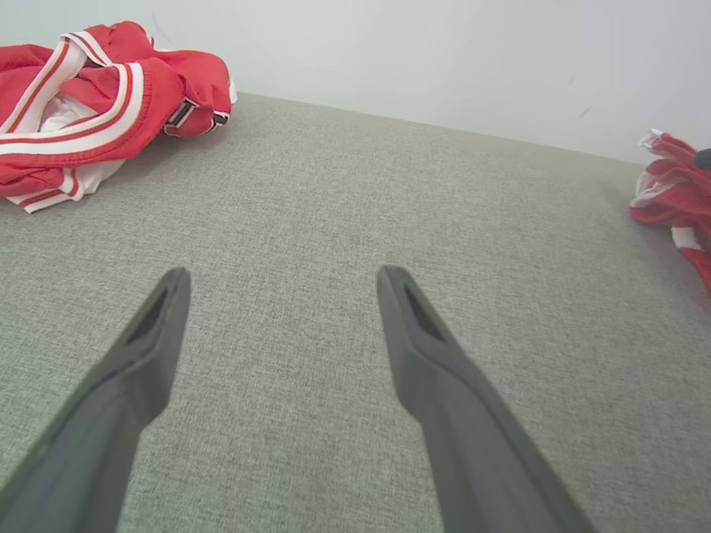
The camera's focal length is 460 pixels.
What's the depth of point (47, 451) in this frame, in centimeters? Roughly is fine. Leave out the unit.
6
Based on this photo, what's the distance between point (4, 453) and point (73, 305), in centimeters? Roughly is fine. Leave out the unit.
8
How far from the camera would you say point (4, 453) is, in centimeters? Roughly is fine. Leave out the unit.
16
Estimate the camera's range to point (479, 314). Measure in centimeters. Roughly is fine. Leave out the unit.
25
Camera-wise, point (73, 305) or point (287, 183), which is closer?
point (73, 305)
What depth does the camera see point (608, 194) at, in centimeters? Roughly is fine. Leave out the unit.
39
